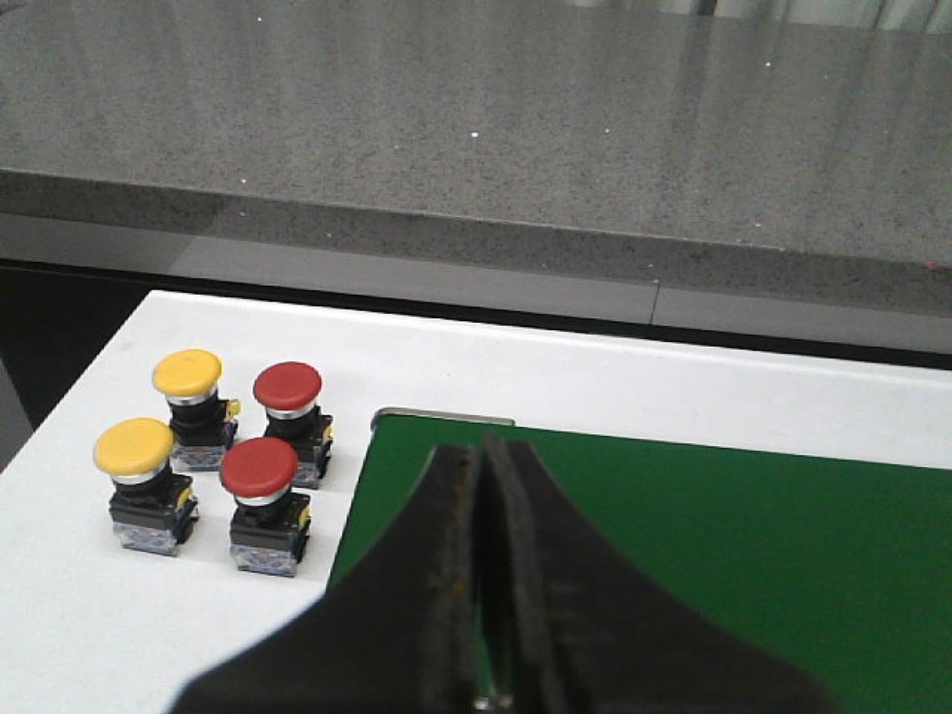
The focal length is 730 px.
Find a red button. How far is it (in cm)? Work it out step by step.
Pixel: (259, 467)
Edge pixels: (222, 467), (296, 467)
Size in the image = 296 − 222 = 74 px
True size ≈ 3.6 cm
Distance = focal length × true size ÷ size in the image = 730 × 3.6 ÷ 74 = 35.5 cm
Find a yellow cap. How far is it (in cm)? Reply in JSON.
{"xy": [134, 446], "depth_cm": 37.3}
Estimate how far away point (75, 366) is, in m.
0.70
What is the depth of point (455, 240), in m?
0.55
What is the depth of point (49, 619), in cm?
37.6
